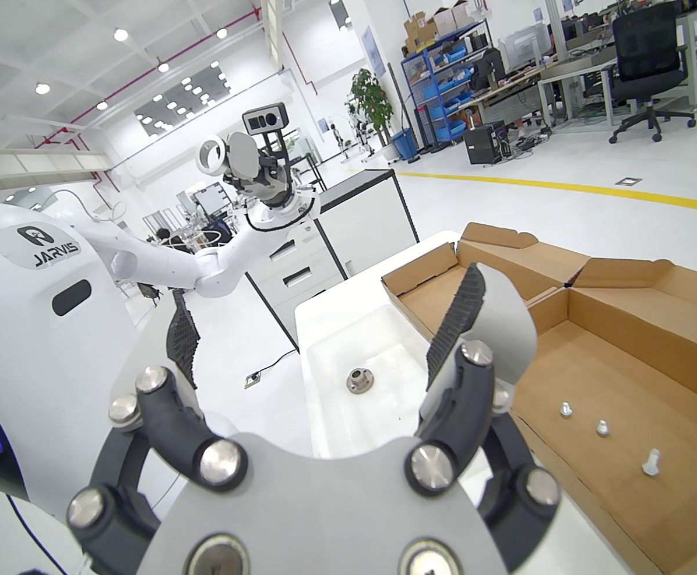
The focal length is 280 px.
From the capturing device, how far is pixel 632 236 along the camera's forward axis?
1.540 metres

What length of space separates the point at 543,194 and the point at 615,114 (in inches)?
71.96

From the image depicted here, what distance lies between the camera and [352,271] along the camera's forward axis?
1274 mm

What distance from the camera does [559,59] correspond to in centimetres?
327.1

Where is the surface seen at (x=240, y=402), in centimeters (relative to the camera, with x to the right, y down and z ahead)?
(-74.3, 78.1, 187.4)

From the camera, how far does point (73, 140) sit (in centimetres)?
530.8

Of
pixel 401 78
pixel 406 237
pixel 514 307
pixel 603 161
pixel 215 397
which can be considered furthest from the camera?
pixel 401 78

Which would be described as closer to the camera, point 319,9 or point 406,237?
point 406,237

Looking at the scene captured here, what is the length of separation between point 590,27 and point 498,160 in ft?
7.036

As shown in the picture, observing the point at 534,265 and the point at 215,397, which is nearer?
the point at 534,265

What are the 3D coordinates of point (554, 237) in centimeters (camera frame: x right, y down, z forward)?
(133.7, -32.4, 184.3)

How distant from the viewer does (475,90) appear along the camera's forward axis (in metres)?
3.822

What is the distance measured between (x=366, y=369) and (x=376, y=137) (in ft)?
20.888

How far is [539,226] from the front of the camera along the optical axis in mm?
2017

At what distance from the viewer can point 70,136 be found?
207.02 inches

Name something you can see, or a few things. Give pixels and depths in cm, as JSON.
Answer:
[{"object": "hub", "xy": [360, 381], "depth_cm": 54.8}]

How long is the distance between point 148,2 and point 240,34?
2111 millimetres

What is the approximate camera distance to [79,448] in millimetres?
286
